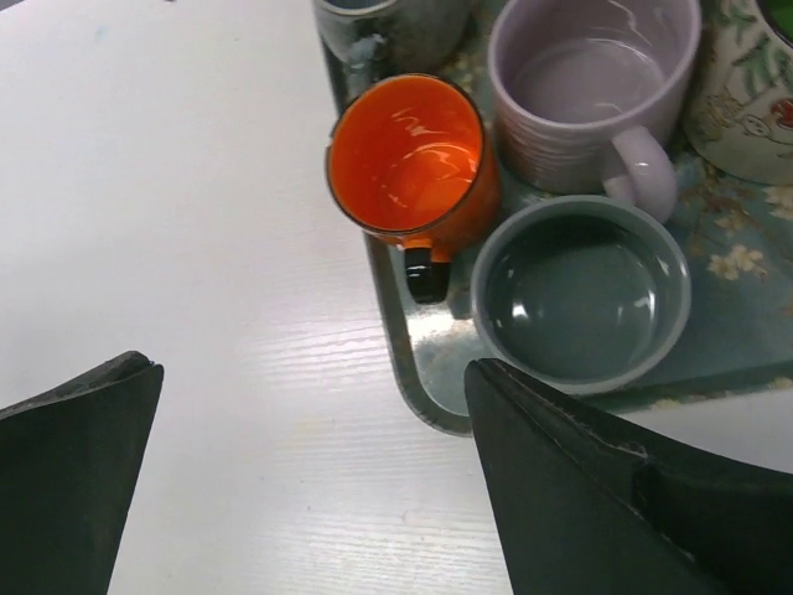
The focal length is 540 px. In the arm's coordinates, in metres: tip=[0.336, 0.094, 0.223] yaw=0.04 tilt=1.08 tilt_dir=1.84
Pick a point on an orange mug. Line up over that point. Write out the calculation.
Orange mug: at (413, 167)
Going straight down, the gripper lands at: (445, 374)
Error right in the image ≈ -0.014 m
Error up in the image ≈ 0.136 m
Image right, in the arm's axes = (cos(yaw), sin(yaw)) = (cos(0.04), sin(0.04)) = (0.999, 0.040)
Image up, in the arm's axes = (-sin(yaw), cos(yaw)) = (-0.040, 0.999)
Move = error right × image right + error up × image up = -0.014 × (0.999, 0.040) + 0.136 × (-0.040, 0.999) = (-0.019, 0.135) m
Goal = tip + move = (0.336, 0.094) + (-0.019, 0.135) = (0.317, 0.229) m
Distance to move = √((-0.019)² + 0.135²) = 0.136 m
Lined up before moving (within 0.02 m)? 0.136 ≥ 0.02, so no
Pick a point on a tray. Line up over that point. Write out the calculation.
Tray: at (758, 234)
Going straight down, the gripper lands at: (445, 374)
Error right in the image ≈ 0.171 m
Error up in the image ≈ 0.073 m
Image right, in the arm's axes = (cos(yaw), sin(yaw)) = (cos(0.04), sin(0.04)) = (0.999, 0.040)
Image up, in the arm's axes = (-sin(yaw), cos(yaw)) = (-0.040, 0.999)
Move = error right × image right + error up × image up = 0.171 × (0.999, 0.040) + 0.073 × (-0.040, 0.999) = (0.168, 0.080) m
Goal = tip + move = (0.336, 0.094) + (0.168, 0.080) = (0.504, 0.174) m
Distance to move = √(0.168² + 0.080²) = 0.186 m
Lined up before moving (within 0.02 m)? 0.186 ≥ 0.02, so no
